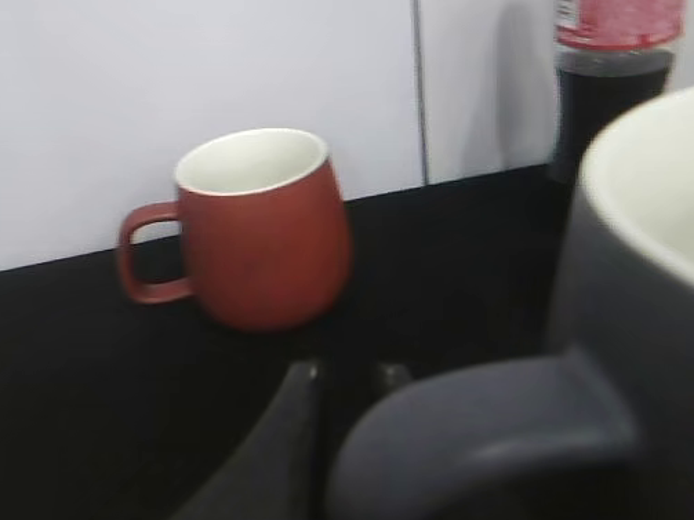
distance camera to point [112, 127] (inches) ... 15.9
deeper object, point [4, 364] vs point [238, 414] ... point [4, 364]
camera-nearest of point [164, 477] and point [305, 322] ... point [164, 477]
